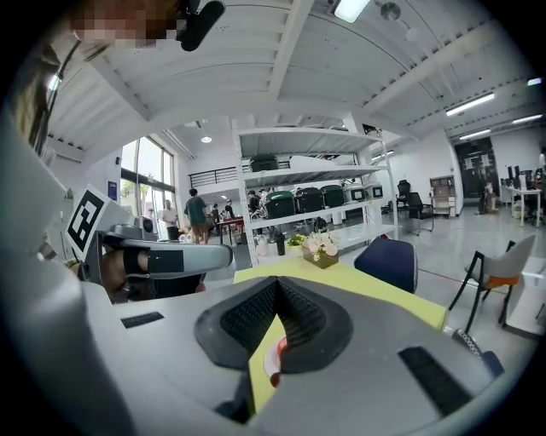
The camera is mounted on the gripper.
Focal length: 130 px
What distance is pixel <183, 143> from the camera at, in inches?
195.0 inches
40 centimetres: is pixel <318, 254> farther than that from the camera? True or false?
True
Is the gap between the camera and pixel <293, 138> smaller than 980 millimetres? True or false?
False
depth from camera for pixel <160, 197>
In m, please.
4.277 metres
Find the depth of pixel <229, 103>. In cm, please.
148.7 centimetres
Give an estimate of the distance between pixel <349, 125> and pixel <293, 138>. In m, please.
1.606 metres
